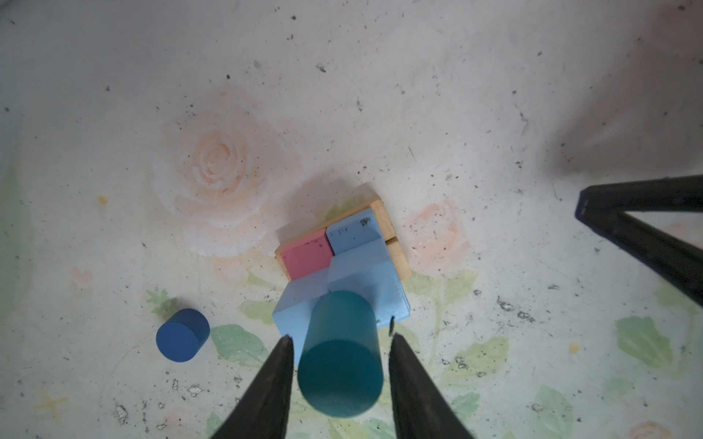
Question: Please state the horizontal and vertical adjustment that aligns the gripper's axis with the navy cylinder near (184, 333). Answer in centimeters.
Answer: 10.7 centimeters to the left, 5.9 centimeters down

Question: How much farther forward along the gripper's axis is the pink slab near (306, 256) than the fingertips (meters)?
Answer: approx. 0.054 meters

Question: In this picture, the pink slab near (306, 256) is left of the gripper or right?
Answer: left

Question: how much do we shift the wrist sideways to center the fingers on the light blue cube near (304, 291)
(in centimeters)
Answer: 1.8 centimeters to the left

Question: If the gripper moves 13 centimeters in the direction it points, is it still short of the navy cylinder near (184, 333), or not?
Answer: no

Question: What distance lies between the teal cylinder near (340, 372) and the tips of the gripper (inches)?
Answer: approx. 0.5 inches

